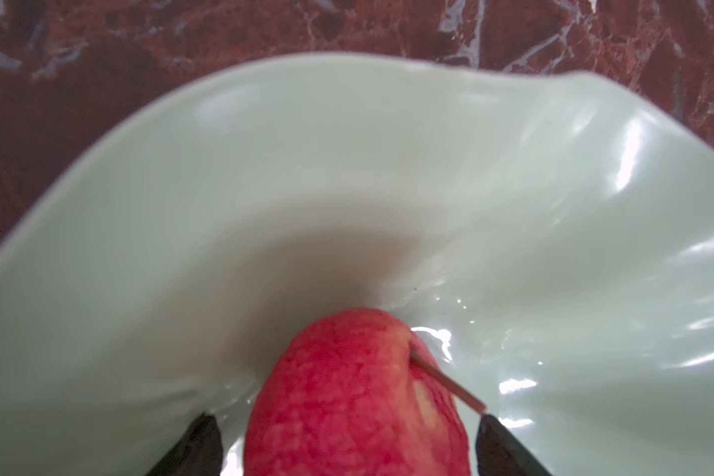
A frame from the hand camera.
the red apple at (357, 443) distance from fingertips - 0.036 meters
